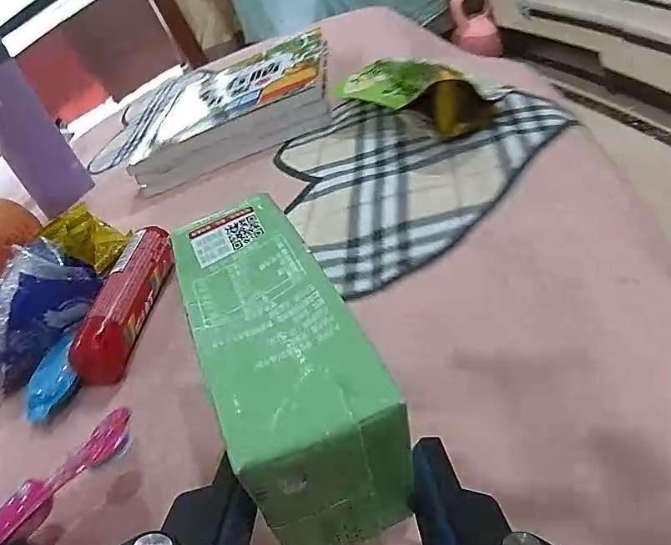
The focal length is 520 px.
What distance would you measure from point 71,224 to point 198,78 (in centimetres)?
37.3

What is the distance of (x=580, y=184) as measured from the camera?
0.206 m

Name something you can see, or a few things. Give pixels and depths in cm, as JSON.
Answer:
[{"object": "green carton", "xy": [288, 345], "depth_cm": 9.9}]

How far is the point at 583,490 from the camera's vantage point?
4.55 inches

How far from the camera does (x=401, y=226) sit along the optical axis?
0.234 metres

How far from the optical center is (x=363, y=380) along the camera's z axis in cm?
8.9

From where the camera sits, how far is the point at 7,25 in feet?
9.317

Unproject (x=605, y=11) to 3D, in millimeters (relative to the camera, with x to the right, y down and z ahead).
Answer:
(640, -639, 992)

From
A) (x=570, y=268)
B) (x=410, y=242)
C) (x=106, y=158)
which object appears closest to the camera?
(x=570, y=268)

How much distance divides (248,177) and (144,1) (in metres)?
3.557

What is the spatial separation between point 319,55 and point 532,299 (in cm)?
31.0

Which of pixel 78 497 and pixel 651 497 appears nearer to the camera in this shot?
pixel 651 497

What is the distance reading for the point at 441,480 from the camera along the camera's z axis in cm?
9.5

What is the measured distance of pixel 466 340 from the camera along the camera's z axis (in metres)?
0.172

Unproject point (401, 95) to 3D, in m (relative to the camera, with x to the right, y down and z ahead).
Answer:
(0.039, -0.106, 0.292)

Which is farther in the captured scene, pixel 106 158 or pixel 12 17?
pixel 12 17

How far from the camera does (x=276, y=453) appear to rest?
82 mm

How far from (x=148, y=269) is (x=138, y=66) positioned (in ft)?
11.920
